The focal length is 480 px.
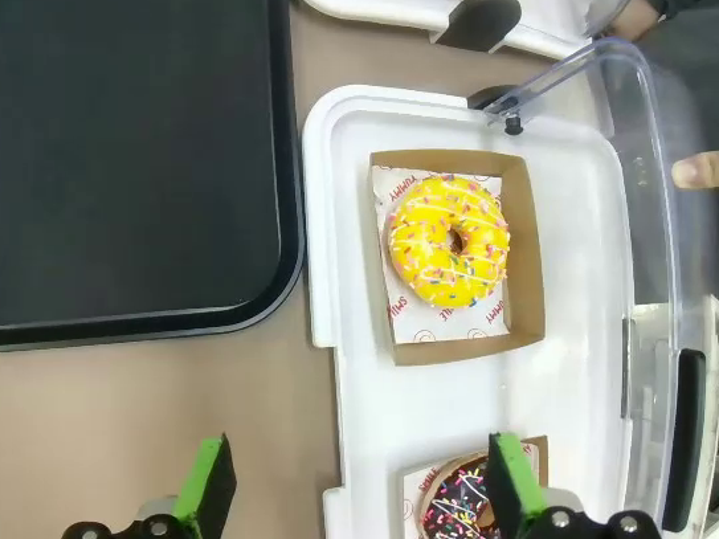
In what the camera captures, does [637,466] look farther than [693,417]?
Yes

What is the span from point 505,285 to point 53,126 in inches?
13.82

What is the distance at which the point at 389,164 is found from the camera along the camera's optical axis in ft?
1.063

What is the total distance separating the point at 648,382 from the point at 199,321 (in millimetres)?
392

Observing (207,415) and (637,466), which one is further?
(637,466)

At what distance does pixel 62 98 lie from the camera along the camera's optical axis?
0.273 m

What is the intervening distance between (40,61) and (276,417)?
0.308 meters

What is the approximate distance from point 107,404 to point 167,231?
120mm

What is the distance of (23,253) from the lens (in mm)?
259

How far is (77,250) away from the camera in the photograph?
27.1 cm

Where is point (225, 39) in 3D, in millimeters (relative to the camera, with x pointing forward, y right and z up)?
(311, -95, 168)

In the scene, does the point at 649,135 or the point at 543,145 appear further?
the point at 543,145

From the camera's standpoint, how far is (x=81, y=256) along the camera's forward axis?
0.892ft

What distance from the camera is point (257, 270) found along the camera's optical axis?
307 mm

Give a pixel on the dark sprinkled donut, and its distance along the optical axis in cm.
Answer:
(466, 513), 30.0 cm

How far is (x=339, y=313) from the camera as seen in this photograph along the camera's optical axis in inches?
11.83

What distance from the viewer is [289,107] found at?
0.312 metres

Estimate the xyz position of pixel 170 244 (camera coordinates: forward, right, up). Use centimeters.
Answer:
(29.1, -12.1, 1.7)
